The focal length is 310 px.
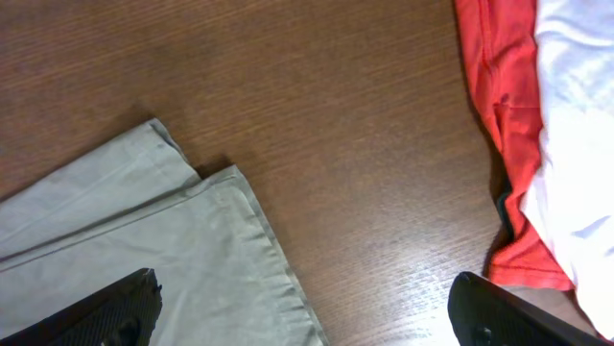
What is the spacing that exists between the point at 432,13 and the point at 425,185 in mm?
124

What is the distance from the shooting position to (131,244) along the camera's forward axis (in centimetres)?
21.6

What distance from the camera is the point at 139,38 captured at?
20.2cm

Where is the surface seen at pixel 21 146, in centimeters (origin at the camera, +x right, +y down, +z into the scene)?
(-18.5, -1.6, 20.2)

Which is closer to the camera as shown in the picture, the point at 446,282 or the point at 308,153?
the point at 308,153

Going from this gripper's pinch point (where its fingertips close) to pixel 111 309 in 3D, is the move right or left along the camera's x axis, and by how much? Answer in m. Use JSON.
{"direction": "left", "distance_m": 0.045}

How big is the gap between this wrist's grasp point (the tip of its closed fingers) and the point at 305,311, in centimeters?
15.7

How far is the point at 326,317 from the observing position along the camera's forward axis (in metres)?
0.237

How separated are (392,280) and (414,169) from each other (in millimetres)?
87

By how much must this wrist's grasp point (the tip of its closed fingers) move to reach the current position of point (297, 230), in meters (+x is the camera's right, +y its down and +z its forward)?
(-0.004, 0.008, 0.133)

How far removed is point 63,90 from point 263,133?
13.2 centimetres

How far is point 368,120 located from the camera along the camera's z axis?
224 mm

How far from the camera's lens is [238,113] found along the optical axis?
0.702ft

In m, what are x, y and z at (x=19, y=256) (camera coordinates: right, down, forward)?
(-0.193, 0.057, 0.209)

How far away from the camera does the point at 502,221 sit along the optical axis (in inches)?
9.60

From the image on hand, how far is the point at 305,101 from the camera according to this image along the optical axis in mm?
218

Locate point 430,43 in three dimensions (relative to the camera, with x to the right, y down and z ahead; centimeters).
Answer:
(9.1, -9.2, 22.2)

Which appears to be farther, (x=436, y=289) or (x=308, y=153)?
(x=436, y=289)

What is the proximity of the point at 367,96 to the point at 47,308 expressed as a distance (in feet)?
0.883

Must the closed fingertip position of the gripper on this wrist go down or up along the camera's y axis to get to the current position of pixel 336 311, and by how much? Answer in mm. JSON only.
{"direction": "down", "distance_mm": 72}

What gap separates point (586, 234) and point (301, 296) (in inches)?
8.64

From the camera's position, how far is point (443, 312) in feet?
0.813

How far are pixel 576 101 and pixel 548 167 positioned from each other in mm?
50

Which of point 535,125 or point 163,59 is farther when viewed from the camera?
point 535,125

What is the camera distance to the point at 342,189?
22.8 cm
